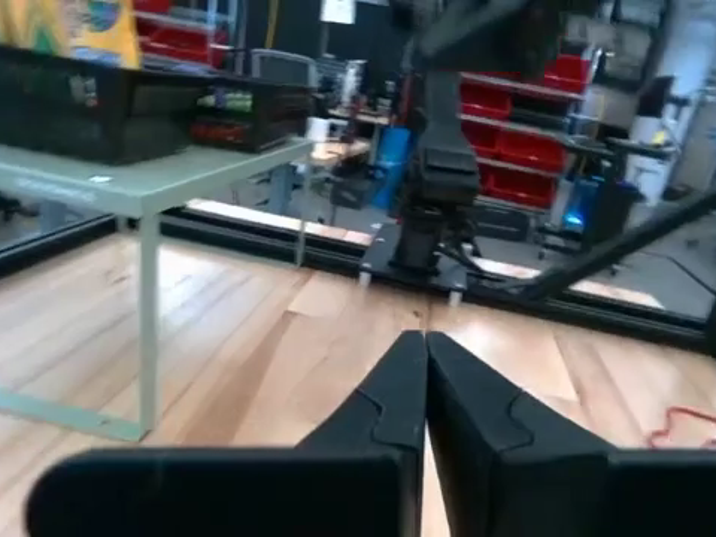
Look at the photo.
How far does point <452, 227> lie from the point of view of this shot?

1.8 ft.

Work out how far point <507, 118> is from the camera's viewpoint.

11.8 ft.

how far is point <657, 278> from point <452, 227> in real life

10.8 ft.

